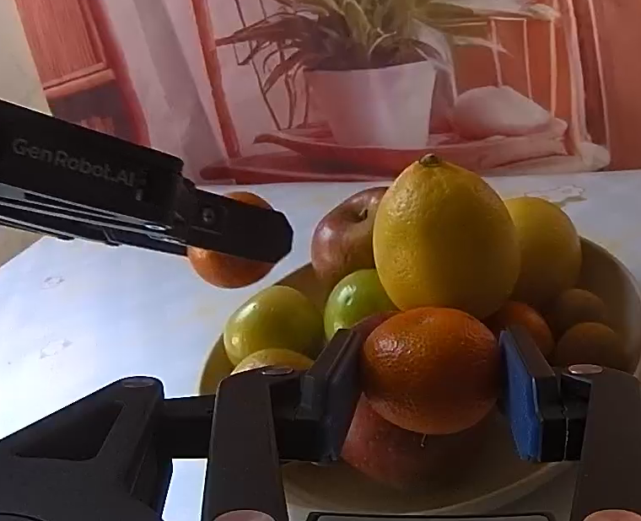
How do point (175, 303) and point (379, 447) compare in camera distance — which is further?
point (175, 303)

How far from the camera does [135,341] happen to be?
1.243 feet

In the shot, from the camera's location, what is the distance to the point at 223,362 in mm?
286

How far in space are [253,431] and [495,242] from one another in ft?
0.505

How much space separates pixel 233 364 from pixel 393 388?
165 mm

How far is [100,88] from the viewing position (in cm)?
75.2

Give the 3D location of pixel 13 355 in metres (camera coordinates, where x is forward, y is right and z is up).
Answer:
(0.405, -0.218, -0.070)

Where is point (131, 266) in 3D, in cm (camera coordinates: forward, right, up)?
(47.8, -14.9, -0.7)

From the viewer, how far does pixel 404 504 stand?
0.208 metres

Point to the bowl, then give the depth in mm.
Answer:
(621, 288), 247 mm

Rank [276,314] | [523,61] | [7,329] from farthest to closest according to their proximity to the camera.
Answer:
[523,61], [7,329], [276,314]

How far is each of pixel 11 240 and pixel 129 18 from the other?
54.6 cm

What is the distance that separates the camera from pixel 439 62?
53.0 cm

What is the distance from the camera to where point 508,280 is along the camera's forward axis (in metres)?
0.223

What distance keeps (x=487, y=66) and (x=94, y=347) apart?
1.268 feet

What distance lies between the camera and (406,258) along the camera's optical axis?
0.219 m

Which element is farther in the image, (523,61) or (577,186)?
(523,61)

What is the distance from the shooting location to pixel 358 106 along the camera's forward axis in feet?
1.955
